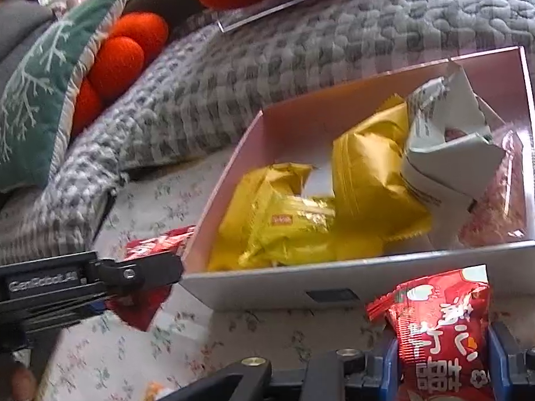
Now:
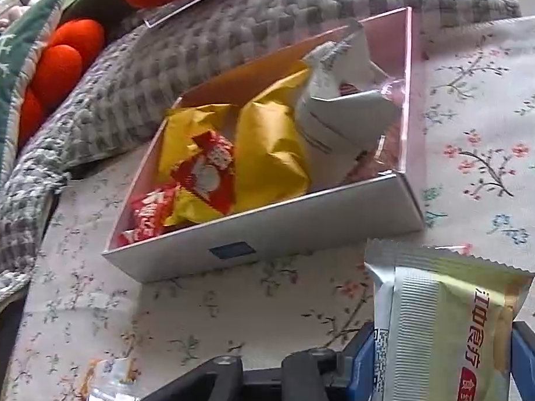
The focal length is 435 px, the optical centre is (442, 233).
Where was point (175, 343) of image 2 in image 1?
hidden
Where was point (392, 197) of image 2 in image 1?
[528, 263]
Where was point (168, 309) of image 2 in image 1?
[247, 344]
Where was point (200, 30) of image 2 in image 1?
[284, 42]
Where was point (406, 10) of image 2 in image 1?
[518, 49]
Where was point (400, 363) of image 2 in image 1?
out of view
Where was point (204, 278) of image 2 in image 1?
[291, 316]
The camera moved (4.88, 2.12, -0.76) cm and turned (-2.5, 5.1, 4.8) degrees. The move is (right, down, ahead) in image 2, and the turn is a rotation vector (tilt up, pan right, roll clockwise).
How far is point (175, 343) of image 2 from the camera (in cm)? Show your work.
Match in image 1: hidden, so can't triangulate
Depth ≈ 25.0 cm
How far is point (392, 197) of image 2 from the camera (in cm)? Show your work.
Match in image 1: (528, 263)
Lens distortion: small
With the camera's turn undone = (528, 263) rotated by (2.5, -5.1, -4.8) degrees = (490, 238)
Disparity in x = 490 - 392 = 98 px
Pixels from centre = 490 - 442 = 48 px
Depth = (focal length × move right - pixels from centre × move ahead) / disparity = (435 × 4.88 - 48 × (-0.76)) / 98 = (2122.8 - (-36.48)) / 98 = 2159.28 / 98 = 22.0 cm
